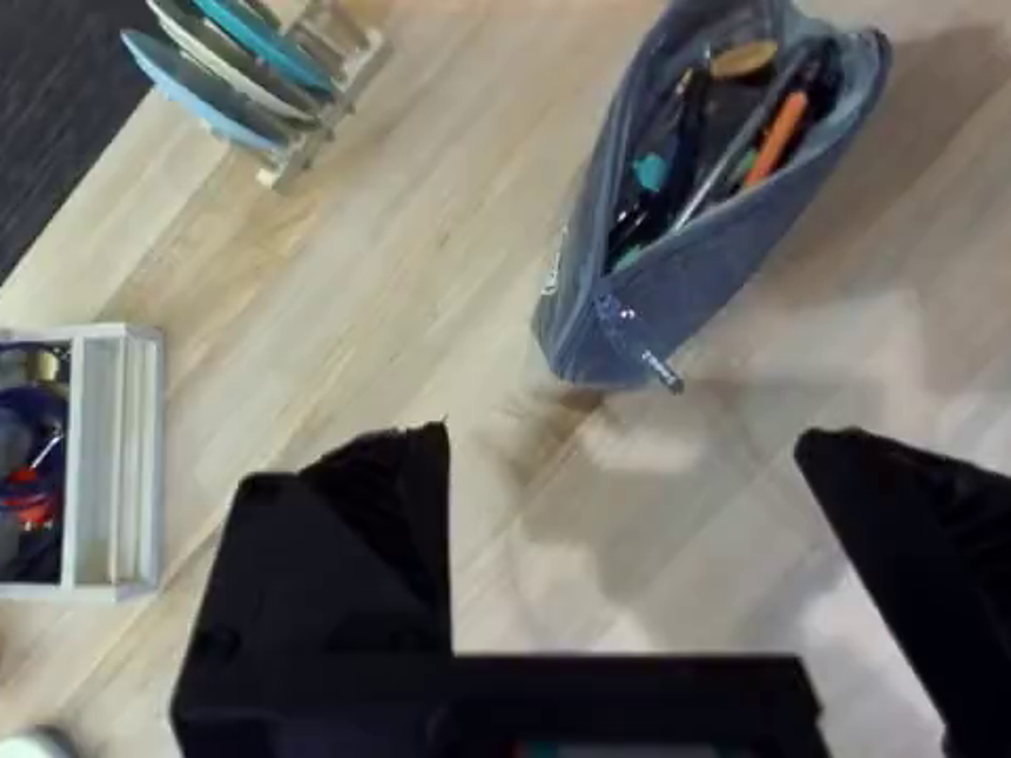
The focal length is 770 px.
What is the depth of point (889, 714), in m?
0.402
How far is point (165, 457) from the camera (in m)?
0.543
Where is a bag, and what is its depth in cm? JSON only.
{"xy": [618, 316], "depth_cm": 38.2}
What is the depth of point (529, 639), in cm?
45.9
